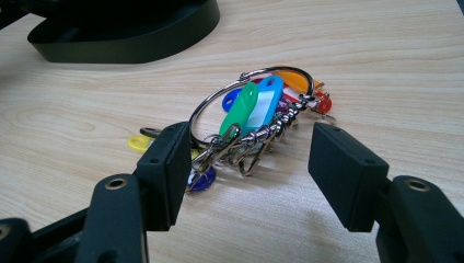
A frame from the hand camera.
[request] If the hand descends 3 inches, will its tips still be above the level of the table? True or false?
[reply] False.
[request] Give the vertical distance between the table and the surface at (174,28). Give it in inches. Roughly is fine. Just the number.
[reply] 1
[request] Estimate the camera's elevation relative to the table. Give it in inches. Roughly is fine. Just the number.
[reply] 5
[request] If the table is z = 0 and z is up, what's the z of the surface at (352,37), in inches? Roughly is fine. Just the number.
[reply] 0
